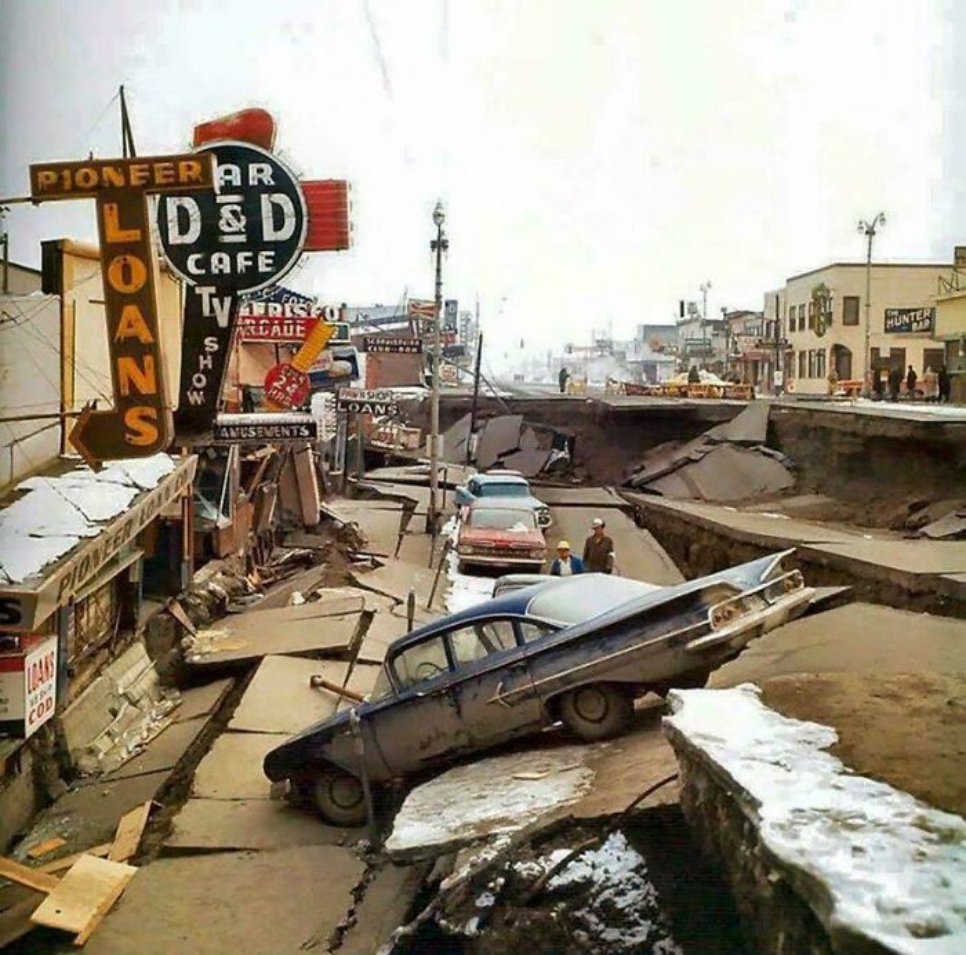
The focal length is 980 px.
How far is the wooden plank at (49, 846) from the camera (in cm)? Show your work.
Endpoints: (28, 856), (64, 839)
True size ≈ 32.0 cm
Apparent size = √((64 − 28)² + (856 − 839)²) = 40 px
Depth = focal length × true size / apparent size = 980 × 32.0 / 40 = 784.0 cm
